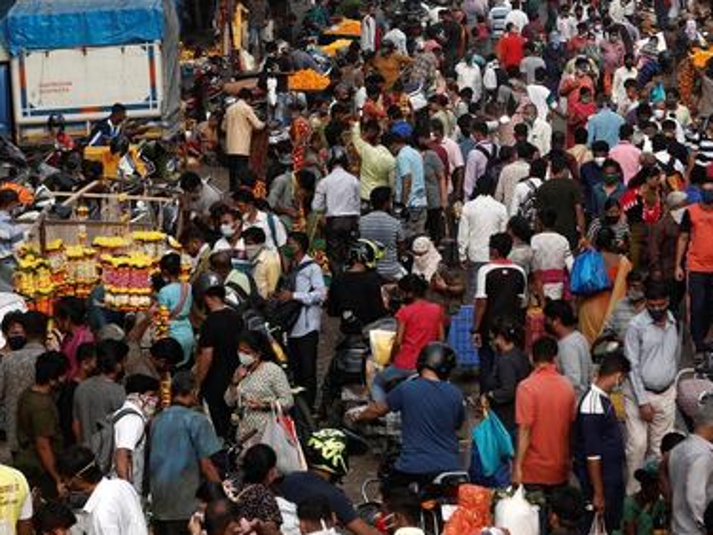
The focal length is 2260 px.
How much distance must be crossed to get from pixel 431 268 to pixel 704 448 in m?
6.66

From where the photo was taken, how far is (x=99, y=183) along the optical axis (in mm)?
20744

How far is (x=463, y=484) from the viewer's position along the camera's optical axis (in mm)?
11581

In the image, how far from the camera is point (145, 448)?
1216 centimetres

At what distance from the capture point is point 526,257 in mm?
17253

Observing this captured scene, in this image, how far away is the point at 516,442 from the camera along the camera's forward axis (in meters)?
12.8

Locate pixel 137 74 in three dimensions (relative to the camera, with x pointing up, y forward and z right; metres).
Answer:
(2.52, 29.74, -2.86)

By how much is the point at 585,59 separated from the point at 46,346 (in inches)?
665

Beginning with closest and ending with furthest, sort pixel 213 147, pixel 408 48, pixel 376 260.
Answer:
1. pixel 376 260
2. pixel 213 147
3. pixel 408 48

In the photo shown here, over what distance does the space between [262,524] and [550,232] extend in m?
7.18

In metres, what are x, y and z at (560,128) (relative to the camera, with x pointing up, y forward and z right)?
(2.11, 34.00, 3.08)

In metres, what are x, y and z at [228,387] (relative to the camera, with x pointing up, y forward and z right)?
(-0.75, 14.21, -0.80)

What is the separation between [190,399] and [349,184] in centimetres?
737

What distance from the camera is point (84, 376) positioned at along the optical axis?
43.9 feet

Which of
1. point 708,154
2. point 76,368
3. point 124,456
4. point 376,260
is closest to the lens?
point 124,456

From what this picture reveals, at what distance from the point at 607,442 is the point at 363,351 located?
142 inches

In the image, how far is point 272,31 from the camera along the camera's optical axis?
45737 millimetres

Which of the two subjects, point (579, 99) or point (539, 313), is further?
point (579, 99)

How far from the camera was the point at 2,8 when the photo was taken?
39098 millimetres

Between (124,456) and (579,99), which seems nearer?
(124,456)

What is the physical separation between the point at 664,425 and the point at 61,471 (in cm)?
377

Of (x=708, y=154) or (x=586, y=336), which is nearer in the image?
(x=586, y=336)

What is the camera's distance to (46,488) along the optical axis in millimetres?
13003
